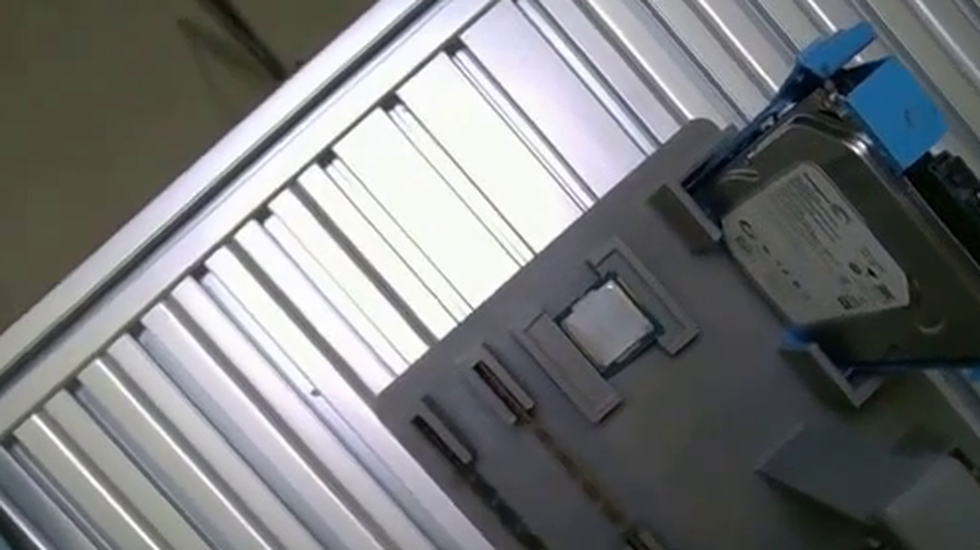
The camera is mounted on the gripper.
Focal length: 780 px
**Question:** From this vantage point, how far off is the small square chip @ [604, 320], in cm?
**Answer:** ~35.1 centimetres

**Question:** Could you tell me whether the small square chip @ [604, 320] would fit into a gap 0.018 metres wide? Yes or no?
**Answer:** no

